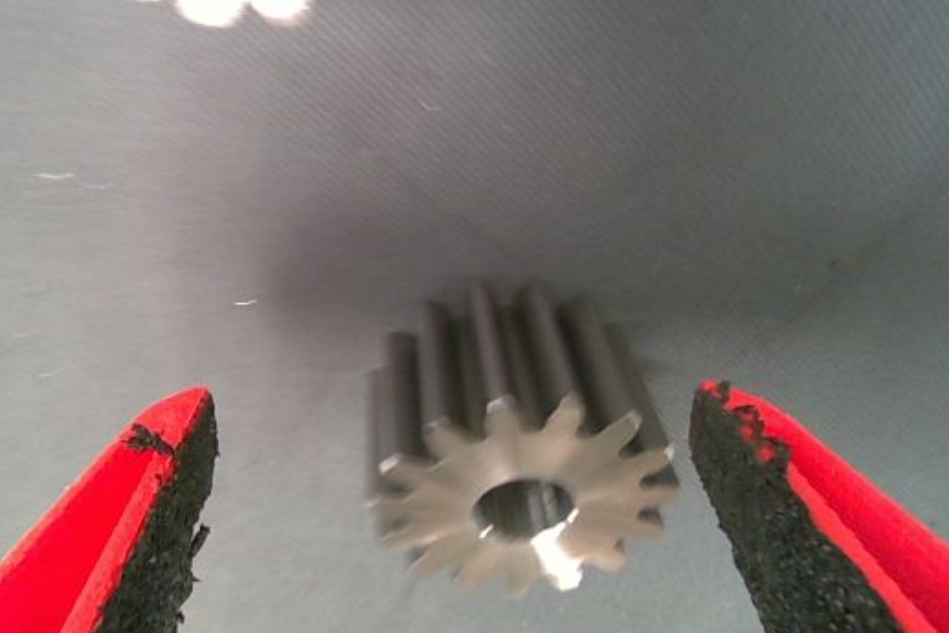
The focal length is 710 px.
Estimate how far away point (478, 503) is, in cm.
11.2
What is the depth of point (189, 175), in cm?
10.7
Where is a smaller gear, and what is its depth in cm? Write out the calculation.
Pixel: (496, 490)
Edge pixels: (524, 294), (524, 593)
Size in pixels = 593 - 294 = 299 px
Real size: about 5.1 cm
Depth = focal length * real size / size in pixels = 710 * 5.1 / 299 = 12.1 cm
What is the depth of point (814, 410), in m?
0.141
